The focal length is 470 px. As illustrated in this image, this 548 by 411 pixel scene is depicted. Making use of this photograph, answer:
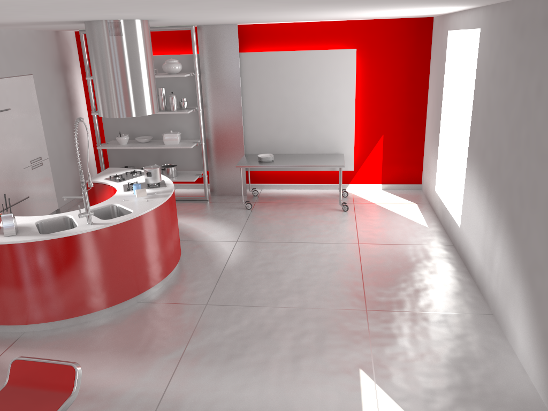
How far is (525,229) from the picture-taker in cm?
352

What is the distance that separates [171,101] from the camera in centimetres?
685

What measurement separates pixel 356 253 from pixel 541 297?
2407mm

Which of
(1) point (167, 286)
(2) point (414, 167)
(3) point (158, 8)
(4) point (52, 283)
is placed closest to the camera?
(3) point (158, 8)

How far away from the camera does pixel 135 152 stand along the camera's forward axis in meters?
7.73

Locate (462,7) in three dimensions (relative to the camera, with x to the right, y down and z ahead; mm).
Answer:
(1828, -1921, 4599)

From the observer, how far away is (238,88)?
7118 millimetres

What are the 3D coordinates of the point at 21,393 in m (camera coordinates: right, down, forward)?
(-1.26, 0.94, 2.37)

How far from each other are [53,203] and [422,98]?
573cm

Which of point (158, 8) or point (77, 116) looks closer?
point (158, 8)

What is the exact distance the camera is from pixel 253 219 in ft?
21.8

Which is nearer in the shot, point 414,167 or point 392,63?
point 392,63

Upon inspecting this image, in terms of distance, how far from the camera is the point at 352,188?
7783 millimetres

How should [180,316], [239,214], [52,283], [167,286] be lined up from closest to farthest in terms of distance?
1. [52,283]
2. [180,316]
3. [167,286]
4. [239,214]

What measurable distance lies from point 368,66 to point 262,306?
4.34 m

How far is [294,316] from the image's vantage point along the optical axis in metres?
4.29

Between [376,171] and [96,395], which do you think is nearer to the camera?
[96,395]

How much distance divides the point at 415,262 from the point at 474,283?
68cm

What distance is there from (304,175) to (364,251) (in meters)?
2.57

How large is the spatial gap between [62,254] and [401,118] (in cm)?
532

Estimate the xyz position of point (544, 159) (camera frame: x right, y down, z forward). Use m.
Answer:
(1.83, -0.31, 3.21)

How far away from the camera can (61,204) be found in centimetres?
718

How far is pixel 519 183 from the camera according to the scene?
3.64 meters
